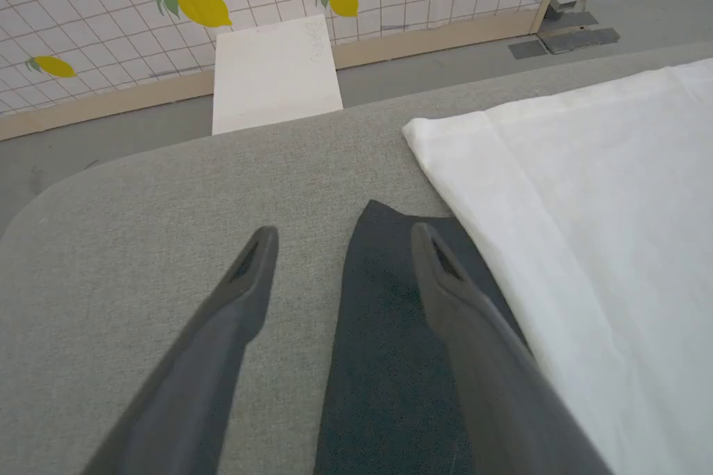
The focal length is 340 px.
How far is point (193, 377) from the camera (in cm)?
6.6
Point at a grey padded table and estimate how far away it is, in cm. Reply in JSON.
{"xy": [152, 238], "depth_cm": 24.2}
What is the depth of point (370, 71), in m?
0.793
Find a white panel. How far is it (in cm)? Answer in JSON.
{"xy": [640, 252], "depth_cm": 18.3}
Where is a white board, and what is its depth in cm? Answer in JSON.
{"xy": [273, 71], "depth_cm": 61.3}
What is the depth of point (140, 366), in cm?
20.0
